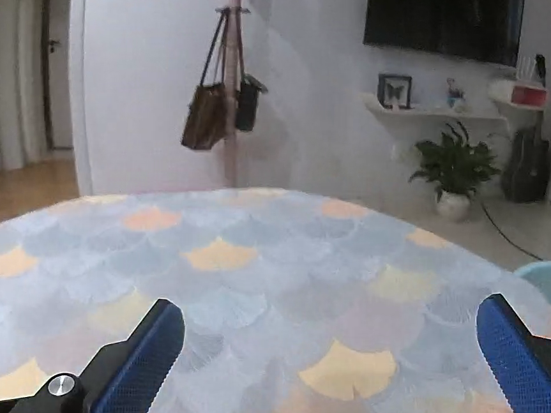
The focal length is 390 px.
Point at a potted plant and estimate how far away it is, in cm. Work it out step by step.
Position in the image: (457, 166)
Edge pixels: (419, 142), (476, 190)
Apparent size = √((476 - 419)² + (190 - 142)²) = 75 px
True size ≈ 40.8 cm
Depth = focal length × true size / apparent size = 390 × 40.8 / 75 = 212.2 cm
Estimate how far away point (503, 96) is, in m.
2.17
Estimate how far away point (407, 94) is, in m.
1.99
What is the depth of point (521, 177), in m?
2.48
